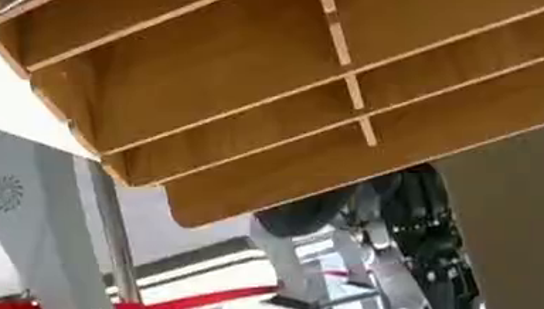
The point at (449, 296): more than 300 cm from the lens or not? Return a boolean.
false

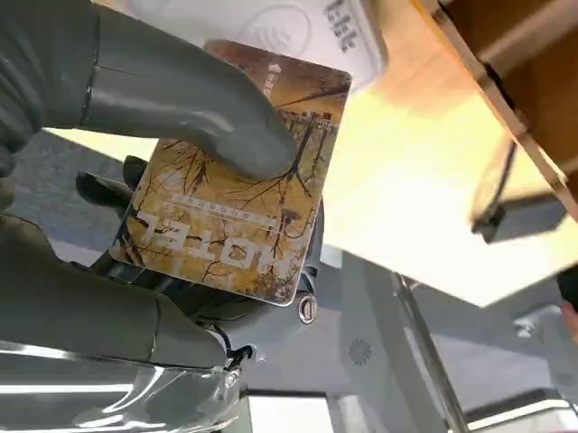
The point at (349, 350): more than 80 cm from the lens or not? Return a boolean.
true

